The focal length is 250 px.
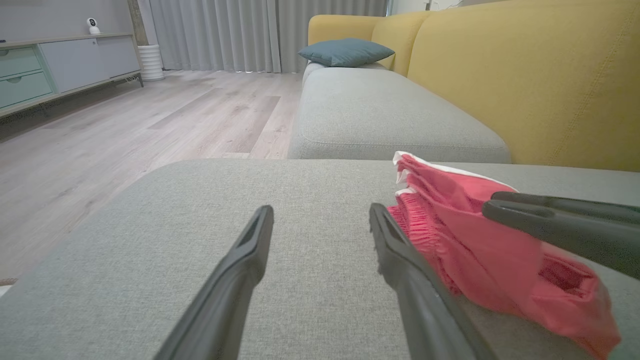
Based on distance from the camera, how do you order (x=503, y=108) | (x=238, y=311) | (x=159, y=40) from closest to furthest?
(x=238, y=311) → (x=503, y=108) → (x=159, y=40)

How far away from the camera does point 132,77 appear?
7.715ft

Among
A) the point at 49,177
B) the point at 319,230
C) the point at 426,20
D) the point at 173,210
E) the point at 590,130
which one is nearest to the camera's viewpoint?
the point at 319,230

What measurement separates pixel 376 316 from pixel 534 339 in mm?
115

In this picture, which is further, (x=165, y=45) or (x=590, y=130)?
(x=165, y=45)

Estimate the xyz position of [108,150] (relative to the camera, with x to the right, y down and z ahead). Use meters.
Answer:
(-1.114, -0.211, 1.244)

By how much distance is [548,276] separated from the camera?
150 millimetres

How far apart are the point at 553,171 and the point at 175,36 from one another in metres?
4.198

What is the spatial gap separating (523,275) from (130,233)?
352 millimetres

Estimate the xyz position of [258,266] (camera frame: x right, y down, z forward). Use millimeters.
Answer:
(-20, 25, 81)

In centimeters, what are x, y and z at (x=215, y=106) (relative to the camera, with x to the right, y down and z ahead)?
(-85.0, -68.7, 196.3)

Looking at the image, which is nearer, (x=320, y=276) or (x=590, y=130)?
(x=320, y=276)

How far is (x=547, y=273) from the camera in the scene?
151mm

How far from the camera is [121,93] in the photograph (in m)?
2.278

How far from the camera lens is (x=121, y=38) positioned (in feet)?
7.075

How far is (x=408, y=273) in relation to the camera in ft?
0.232

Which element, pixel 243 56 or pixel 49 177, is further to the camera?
pixel 243 56

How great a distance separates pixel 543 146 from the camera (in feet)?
1.847

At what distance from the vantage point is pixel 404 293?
73 millimetres

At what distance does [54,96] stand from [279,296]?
242.1cm

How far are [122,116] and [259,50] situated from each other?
2182 mm

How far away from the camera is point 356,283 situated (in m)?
0.205

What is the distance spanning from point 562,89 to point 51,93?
8.727 ft
